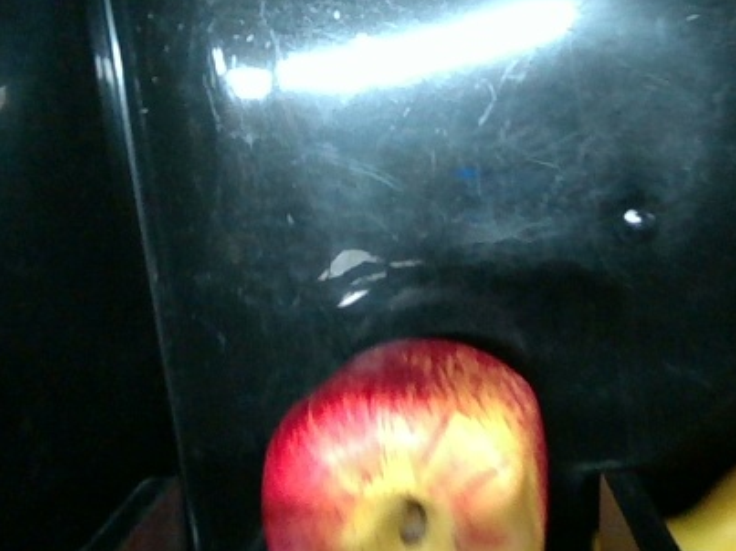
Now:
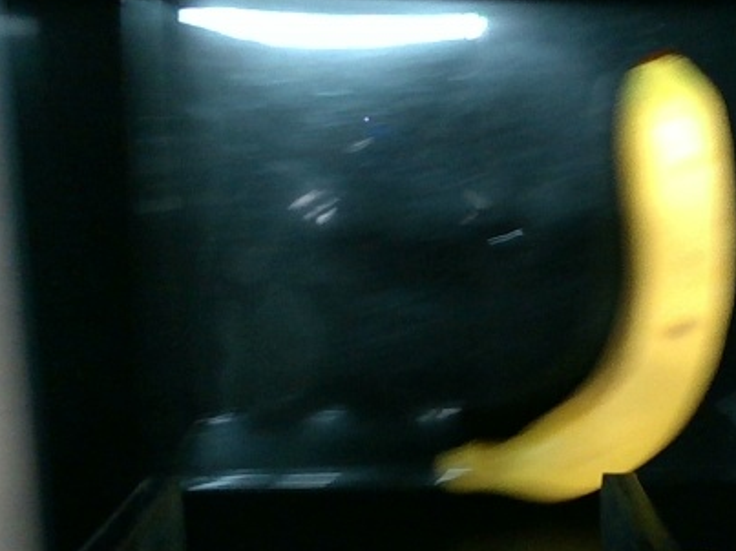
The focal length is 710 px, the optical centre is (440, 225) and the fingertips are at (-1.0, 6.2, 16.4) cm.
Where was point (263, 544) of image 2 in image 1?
out of view
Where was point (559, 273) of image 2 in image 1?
[724, 257]
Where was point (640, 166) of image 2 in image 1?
out of view
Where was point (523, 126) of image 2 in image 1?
[633, 51]
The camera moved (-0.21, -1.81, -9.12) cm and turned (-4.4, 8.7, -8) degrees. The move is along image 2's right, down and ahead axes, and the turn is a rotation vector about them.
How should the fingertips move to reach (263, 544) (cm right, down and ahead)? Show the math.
Match in image 1: out of view, so can't triangulate
Depth by eye ≈ 27.9 cm
Right of the camera ≈ -7.0 cm
Down from the camera ≈ 12.7 cm
Offset = (right, down, depth) - fingertips = (-7.0, 12.7, 27.9) - (-1.0, 6.2, 16.4) = (-6.0, 6.5, 11.5) cm
Between the fingers? no
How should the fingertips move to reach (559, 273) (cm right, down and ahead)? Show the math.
Match in image 1: (724, 257)
Lens distortion: small
Corrected for the turn = (724, 257) rotated by (4.4, -8.7, 8) degrees = (602, 232)
Parallax in x = 602 - 559 = 43 px
Pixels from centre = 602 - 440 = 162 px
Depth = (focal length × move right - pixels from centre × move ahead) / parallax = (710 × (-0.21) - 162 × (-9.12)) / 43 = (-149.1 - (-1477.44)) / 43 = 1328.34 / 43 = 30.9 cm
Right of the camera = (x - centre x) × depth / focal length = (559 - 440) × 30.9 / 710 = 5.2 cm
Down from the camera = (y - centre y) × depth / focal length = (273 - 225) × 30.9 / 710 = 2.1 cm
Offset = (right, down, depth) - fingertips = (5.2, 2.1, 30.9) - (-1.0, 6.2, 16.4) = (6.2, -4.1, 14.5) cm
Between the fingers? no
